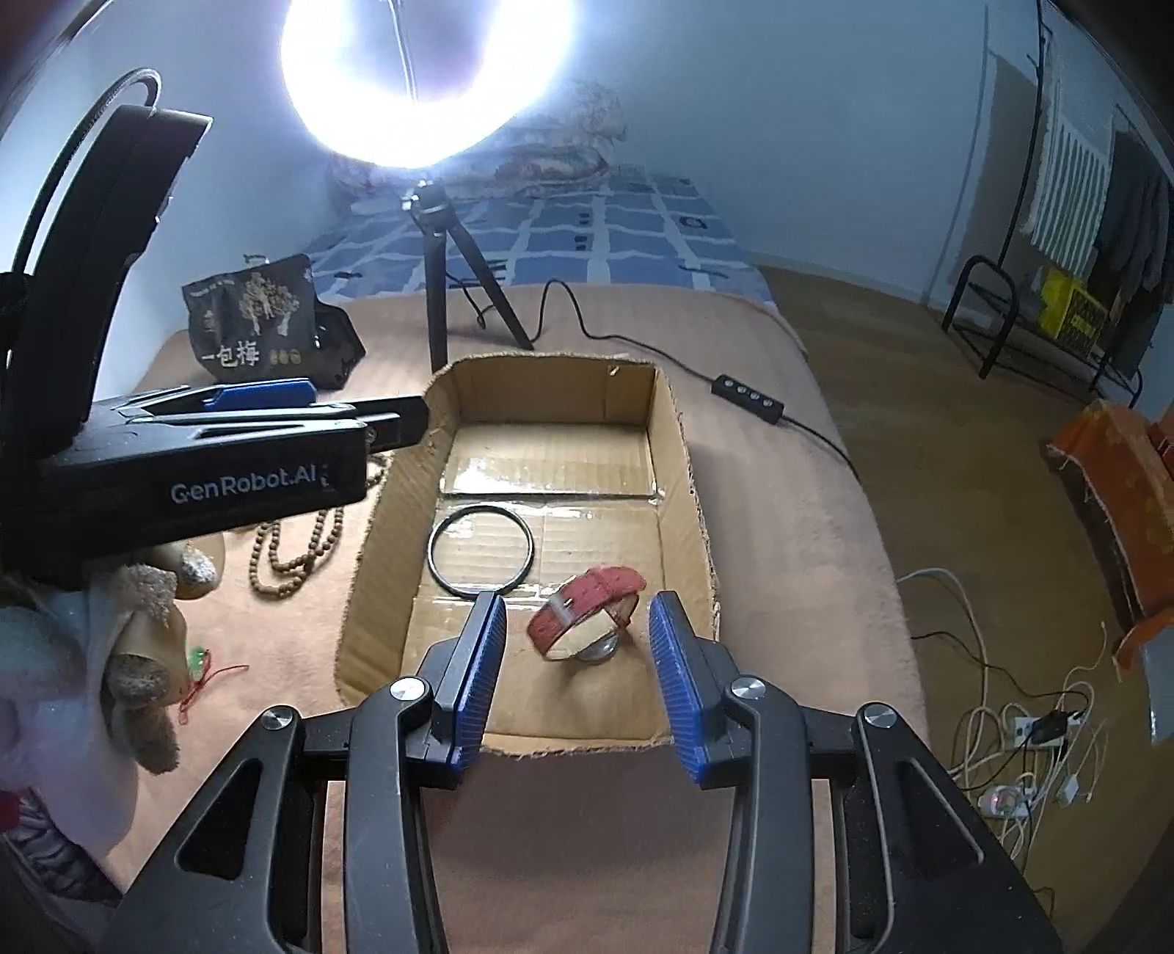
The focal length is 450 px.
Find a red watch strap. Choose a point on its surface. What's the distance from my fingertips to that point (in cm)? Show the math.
Where the fingertips would meet: at (581, 612), depth: about 12.9 cm
Red watch strap: at (605, 588), depth: about 20.2 cm
Ahead = object depth - fingertip depth = 20.2 - 12.9 = 7.3 cm
Right of the fingertips: about 1.2 cm
Down from the fingertips: about 0.9 cm
Total distance = sqrt(ahead^2 + right^2 + down^2) = sqrt(7.3^2 + 1.2^2 + 0.9^2) = 7.5 cm
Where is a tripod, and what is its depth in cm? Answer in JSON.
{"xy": [430, 207], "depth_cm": 31.7}
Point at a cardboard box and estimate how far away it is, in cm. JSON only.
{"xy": [569, 442], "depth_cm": 34.4}
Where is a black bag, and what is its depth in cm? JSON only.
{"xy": [258, 323], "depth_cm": 36.9}
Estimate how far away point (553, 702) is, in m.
0.219
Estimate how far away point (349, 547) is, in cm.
28.8
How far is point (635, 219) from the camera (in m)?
0.819
